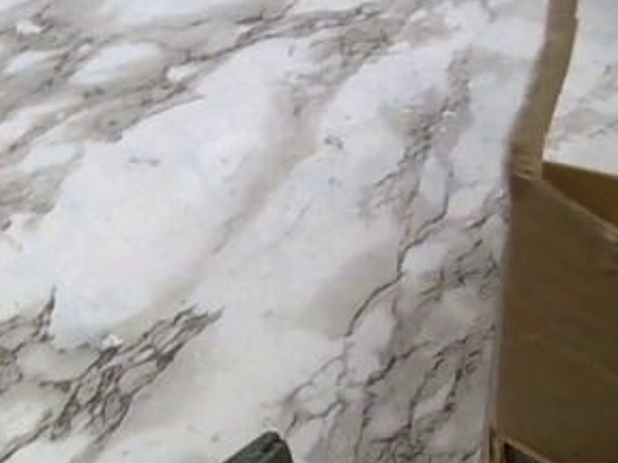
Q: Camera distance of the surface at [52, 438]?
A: It's about 27.2 cm away.
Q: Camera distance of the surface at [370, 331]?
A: It's about 30.4 cm away.
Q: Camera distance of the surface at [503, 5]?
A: It's about 45.5 cm away.
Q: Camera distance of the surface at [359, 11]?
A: It's about 44.1 cm away.
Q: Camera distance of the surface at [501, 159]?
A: It's about 37.2 cm away.
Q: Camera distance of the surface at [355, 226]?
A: It's about 34.0 cm away.
